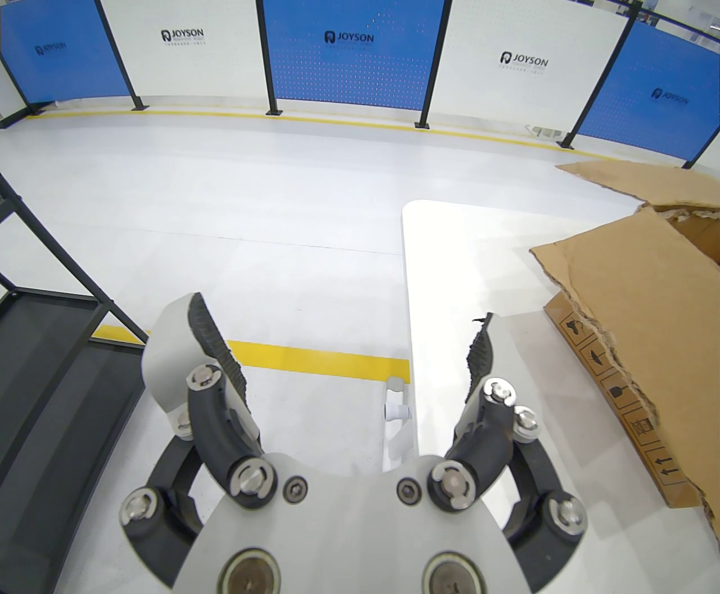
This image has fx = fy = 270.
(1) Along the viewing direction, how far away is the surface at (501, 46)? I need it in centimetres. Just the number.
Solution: 194
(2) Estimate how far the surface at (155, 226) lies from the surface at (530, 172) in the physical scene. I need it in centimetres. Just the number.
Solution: 260
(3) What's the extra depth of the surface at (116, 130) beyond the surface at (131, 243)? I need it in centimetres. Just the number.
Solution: 76
